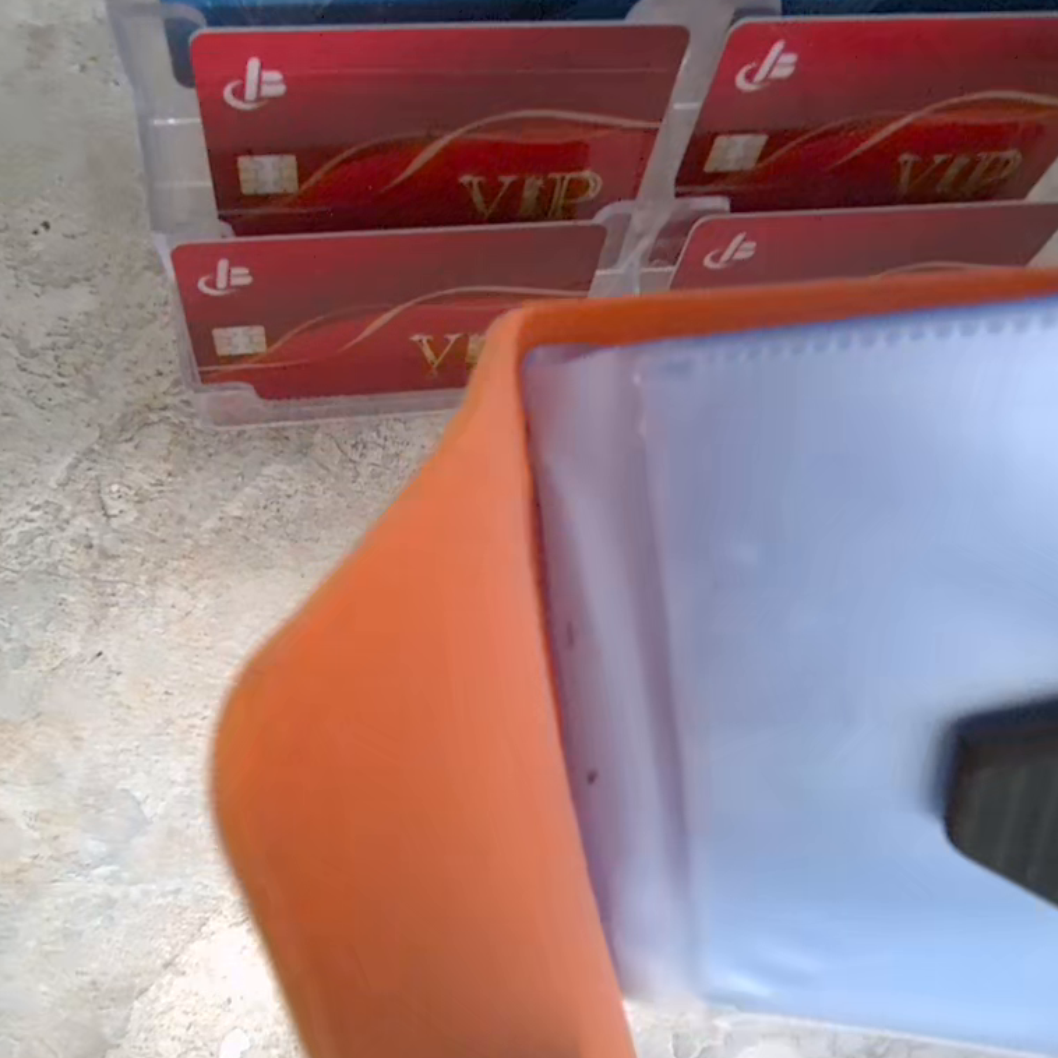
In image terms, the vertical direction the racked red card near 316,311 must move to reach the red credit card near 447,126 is up.
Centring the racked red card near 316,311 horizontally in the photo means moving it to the right.
